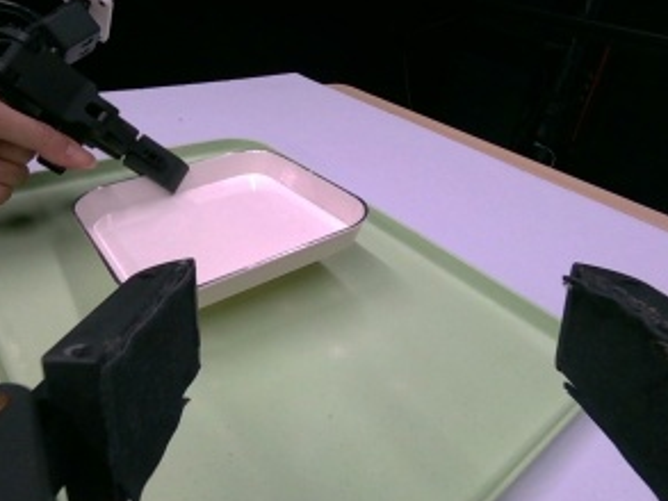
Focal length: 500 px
Question: Find any dish and give the pixel.
Answer: (220, 222)

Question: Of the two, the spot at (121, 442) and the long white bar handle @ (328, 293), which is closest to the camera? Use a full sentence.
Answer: I can't find the long white bar handle in this picture.

Question: Locate any tray with one point.
Answer: (395, 376)

